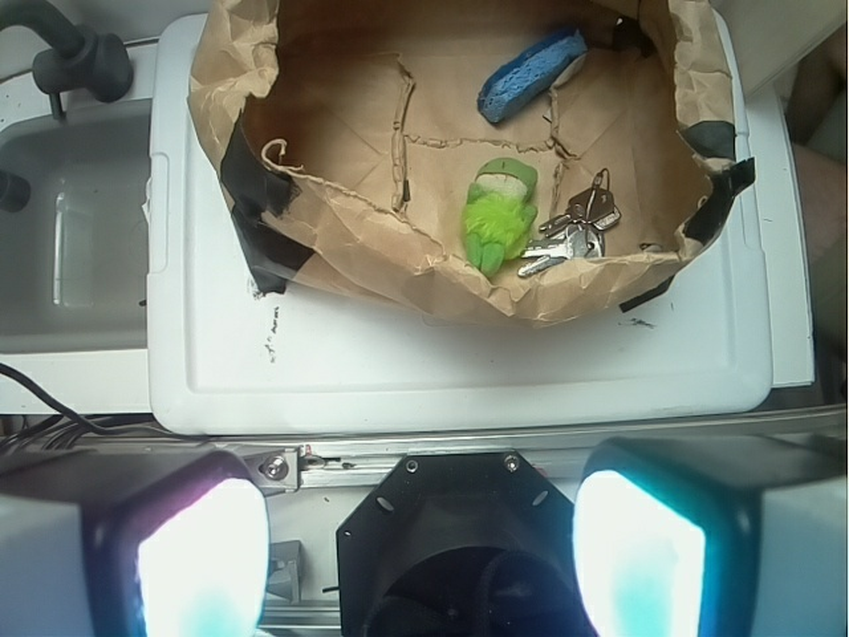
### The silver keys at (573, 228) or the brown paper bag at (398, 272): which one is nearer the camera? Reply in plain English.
Between the silver keys at (573, 228) and the brown paper bag at (398, 272), the one that comes first in depth is the brown paper bag.

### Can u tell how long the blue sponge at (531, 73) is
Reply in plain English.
The physical length of the blue sponge at (531, 73) comes to roughly 78 mm.

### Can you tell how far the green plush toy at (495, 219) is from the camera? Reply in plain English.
The distance between the camera and the green plush toy at (495, 219) comes out to 257 mm.

